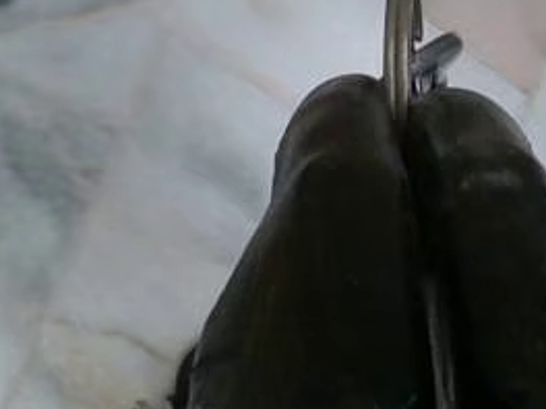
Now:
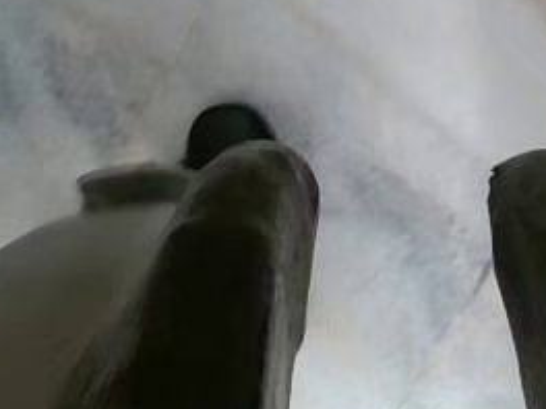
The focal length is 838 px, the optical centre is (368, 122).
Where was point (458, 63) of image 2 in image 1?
hidden
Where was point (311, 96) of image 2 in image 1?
[256, 145]
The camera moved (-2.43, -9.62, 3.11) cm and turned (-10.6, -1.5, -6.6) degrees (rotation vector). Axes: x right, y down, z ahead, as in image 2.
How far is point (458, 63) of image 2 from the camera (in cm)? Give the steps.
In image 1: hidden, so can't triangulate
Depth ≈ 64.6 cm
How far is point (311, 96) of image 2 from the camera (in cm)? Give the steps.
In image 1: (256, 145)
Lens distortion: small
Corrected for the turn = (256, 145) rotated by (10.6, 1.5, 6.6) degrees = (284, -23)
Parallax in y = -23 - 96 = -119 px
Pixels from centre = -23 - 122 = -145 px
Depth = (focal length · move down - pixels from centre · move ahead) / parallax = (838 · (-9.62) - (-145) · 3.11) / (-119) = (-8061.56 - (-450.95)) / (-119) = -7610.61 / (-119) = 64.0 cm
